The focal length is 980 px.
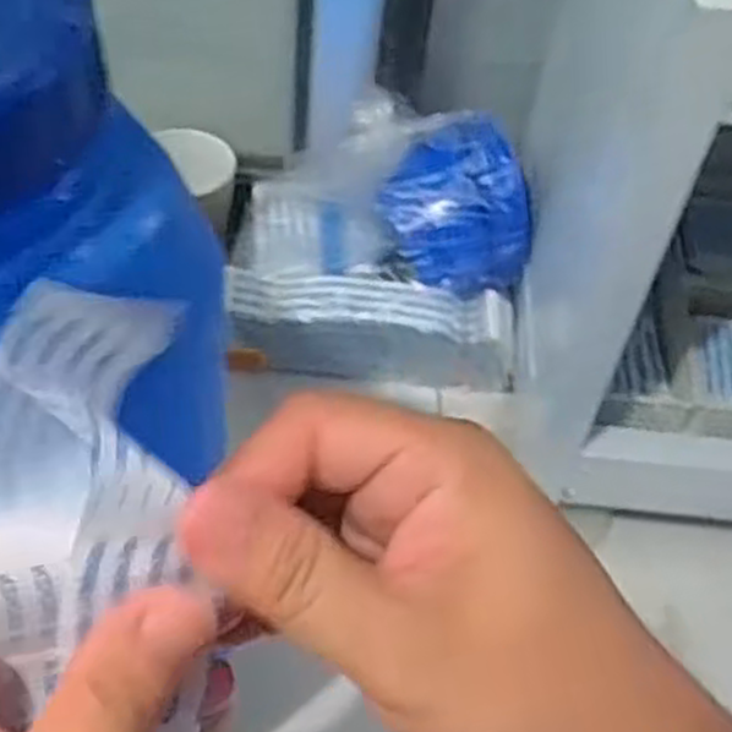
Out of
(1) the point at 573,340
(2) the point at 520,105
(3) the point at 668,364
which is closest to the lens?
(1) the point at 573,340

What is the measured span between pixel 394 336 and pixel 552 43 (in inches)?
9.61

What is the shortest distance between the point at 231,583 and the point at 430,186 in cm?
49.5

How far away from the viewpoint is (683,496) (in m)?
0.62

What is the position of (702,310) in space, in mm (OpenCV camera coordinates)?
(231, -38, 685)

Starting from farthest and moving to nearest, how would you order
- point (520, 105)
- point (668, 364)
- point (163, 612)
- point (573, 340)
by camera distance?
point (520, 105) > point (668, 364) > point (573, 340) > point (163, 612)

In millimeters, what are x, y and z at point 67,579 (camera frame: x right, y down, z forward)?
(-67, 48, 216)

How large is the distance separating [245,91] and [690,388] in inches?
14.95

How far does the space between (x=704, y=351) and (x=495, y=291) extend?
14.4cm

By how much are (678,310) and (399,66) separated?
0.849 ft

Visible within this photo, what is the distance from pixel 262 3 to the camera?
26.87 inches

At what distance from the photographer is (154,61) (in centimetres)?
70.4

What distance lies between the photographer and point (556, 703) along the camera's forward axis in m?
0.22

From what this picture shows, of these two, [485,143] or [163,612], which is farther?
[485,143]

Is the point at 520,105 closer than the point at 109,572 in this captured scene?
No

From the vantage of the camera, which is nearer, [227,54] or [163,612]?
[163,612]

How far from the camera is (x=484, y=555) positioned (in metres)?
0.23

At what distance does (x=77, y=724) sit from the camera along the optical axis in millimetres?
205

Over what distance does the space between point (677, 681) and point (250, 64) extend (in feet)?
1.91

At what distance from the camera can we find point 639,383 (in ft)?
2.14

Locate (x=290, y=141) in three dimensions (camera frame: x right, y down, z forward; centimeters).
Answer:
(-5.8, -17.3, 75.7)

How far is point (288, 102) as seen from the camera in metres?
0.73

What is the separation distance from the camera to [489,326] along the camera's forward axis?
689 mm
